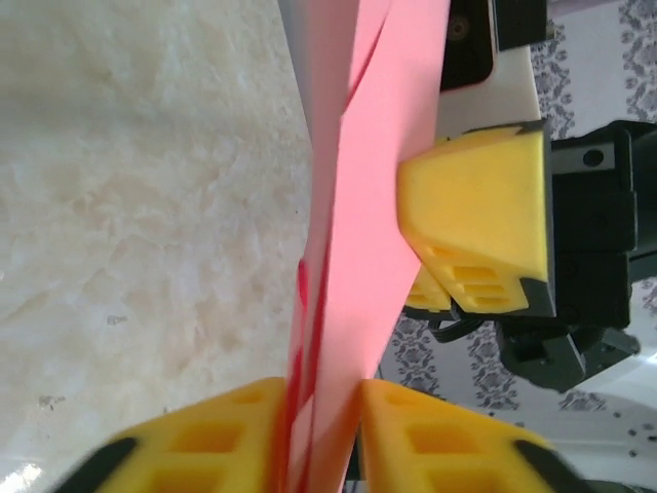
Question: Out of point [155, 221] and point [217, 122], which is closer in?
Answer: point [155, 221]

Question: Report the depth value at point [472, 247]. (Unit: millimetres) Digits only.
Answer: 82

Question: What's the z-distance of point [509, 46] from the camera, in millimetres? Digits only.
Answer: 127

Question: Looking at this photo, is point [369, 373] or point [43, 92] farther from where the picture was taken?
Answer: point [43, 92]

Question: What's the distance from my viewpoint to point [496, 34], in millimetres? Digits only.
Answer: 126

Question: Estimate the true distance between point [43, 92] and point [509, 46]. (Unit: millimetres) Digits only.
Answer: 225

